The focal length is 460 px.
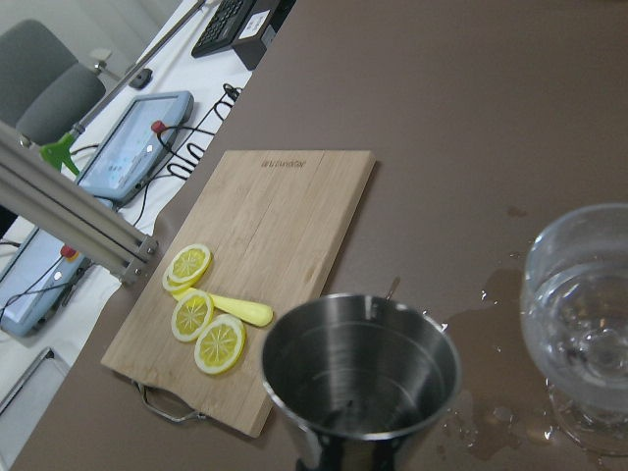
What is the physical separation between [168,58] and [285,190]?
2.948ft

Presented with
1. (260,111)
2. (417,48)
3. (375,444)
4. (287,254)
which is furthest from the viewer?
(260,111)

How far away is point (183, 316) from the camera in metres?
0.504

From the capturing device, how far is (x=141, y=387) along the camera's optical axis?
50.0cm

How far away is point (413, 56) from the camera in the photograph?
609 mm

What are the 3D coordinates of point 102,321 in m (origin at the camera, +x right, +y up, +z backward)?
(-0.278, -0.109, -0.599)

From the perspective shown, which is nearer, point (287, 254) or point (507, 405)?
point (507, 405)

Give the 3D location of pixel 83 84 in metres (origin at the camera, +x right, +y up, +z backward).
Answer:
(-1.025, 0.682, -2.024)

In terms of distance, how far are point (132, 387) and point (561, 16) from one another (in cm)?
65.1

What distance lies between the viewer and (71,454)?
50.2 cm

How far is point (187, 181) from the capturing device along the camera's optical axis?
68.7 centimetres

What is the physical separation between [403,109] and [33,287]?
2.459 feet

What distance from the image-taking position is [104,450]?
0.485m

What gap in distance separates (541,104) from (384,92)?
19.7cm

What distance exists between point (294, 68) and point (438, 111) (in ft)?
0.951

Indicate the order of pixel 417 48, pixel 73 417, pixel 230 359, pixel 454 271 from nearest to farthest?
pixel 454 271 → pixel 230 359 → pixel 73 417 → pixel 417 48

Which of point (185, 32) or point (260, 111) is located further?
point (185, 32)

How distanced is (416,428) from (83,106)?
2257mm

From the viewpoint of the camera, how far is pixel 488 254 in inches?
16.16

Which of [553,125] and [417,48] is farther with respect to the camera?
[417,48]

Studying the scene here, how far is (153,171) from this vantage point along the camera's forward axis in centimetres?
93.9

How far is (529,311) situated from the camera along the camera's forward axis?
0.629ft

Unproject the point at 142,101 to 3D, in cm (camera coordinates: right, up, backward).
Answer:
(-41.7, 33.2, -110.7)
